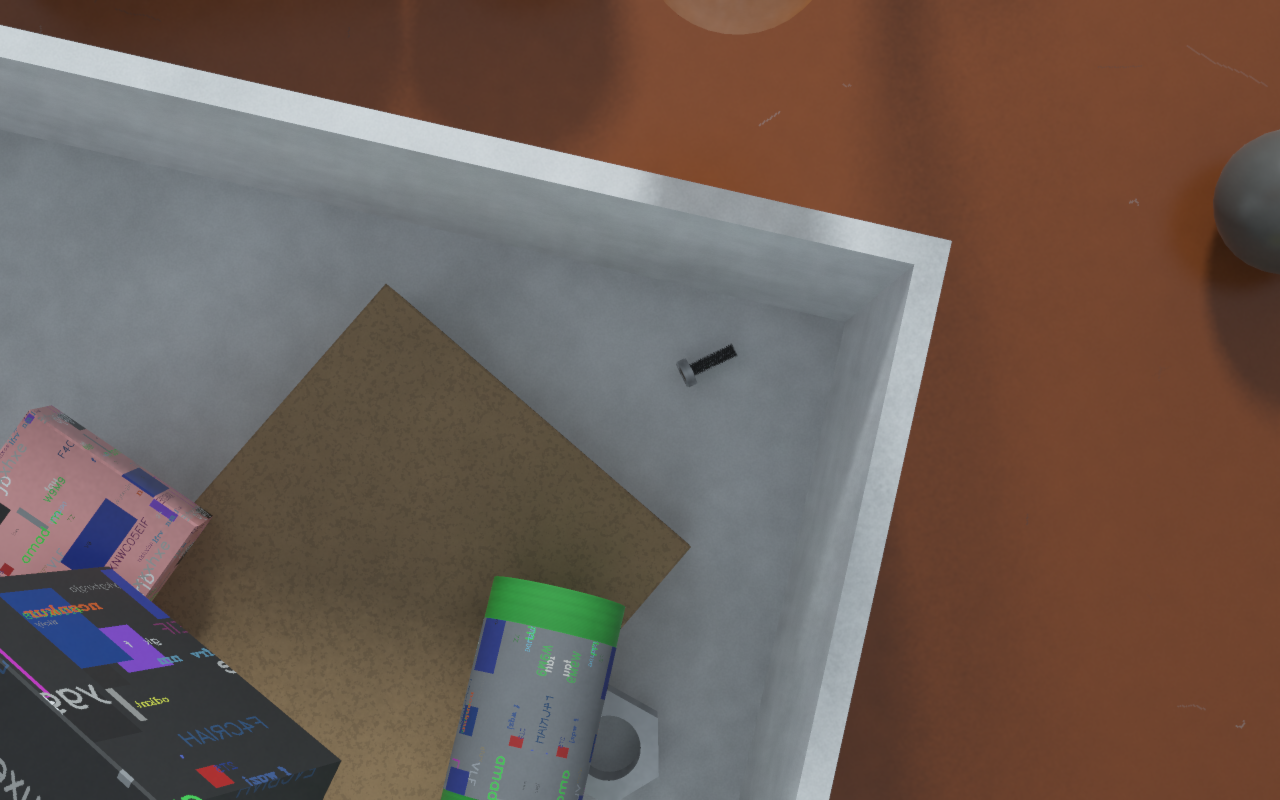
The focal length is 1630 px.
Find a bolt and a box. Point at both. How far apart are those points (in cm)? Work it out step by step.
Bolt: pixel (704, 364), depth ≈ 65.1 cm
Box: pixel (397, 545), depth ≈ 61.1 cm
Gap in the image plane ≈ 13.5 cm
Depth gap = 65.1 − 61.1 = 4.0 cm
Distance = √(gap in the image plane² + depth gap²) = √(13.5² + 4.0²) = 14.1 cm
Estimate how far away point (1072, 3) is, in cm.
67.0
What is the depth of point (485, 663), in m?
0.565
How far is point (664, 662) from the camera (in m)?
0.652
